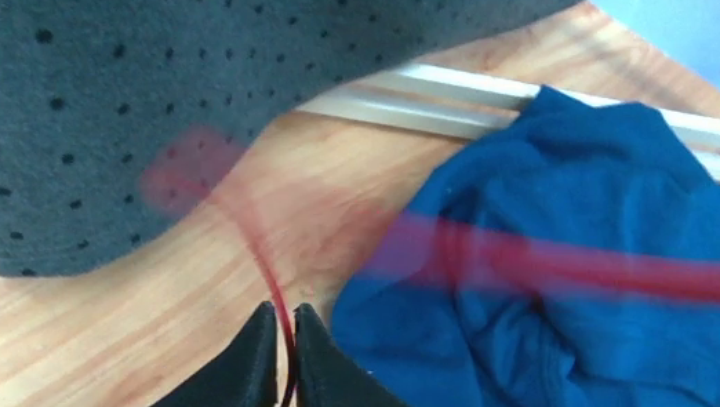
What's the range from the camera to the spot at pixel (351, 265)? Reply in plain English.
From where the picture was taken, the spot at pixel (351, 265) is about 30.9 cm away.

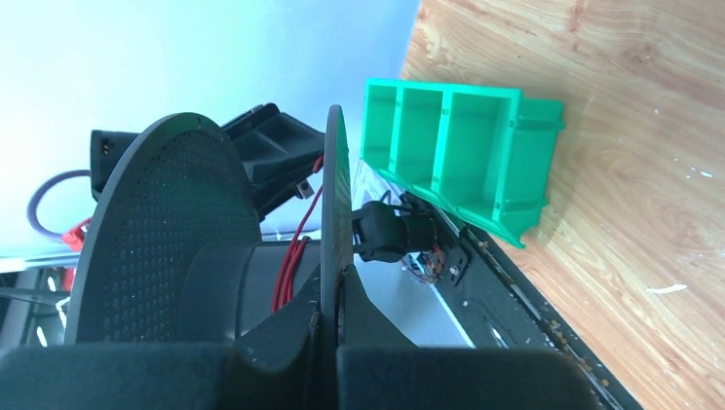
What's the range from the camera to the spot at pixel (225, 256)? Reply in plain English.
From where the picture was taken, the spot at pixel (225, 256) is about 16.2 cm away.

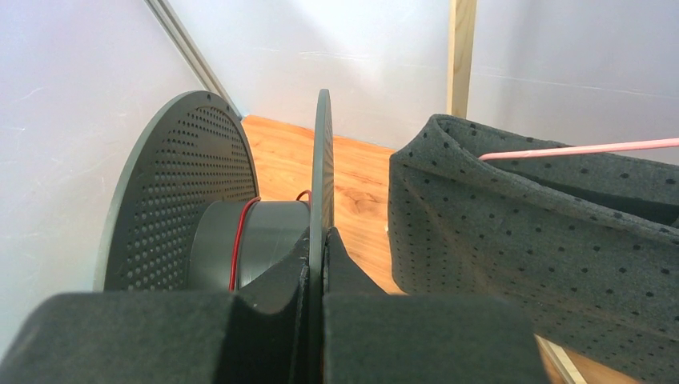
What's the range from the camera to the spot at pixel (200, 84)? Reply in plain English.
From where the picture was taken, the spot at pixel (200, 84) is about 88.1 cm away.

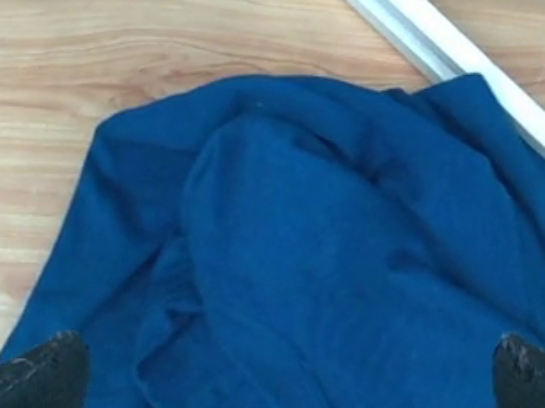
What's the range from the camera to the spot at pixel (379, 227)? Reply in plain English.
From where the picture was taken, the spot at pixel (379, 227) is about 30.7 cm away.

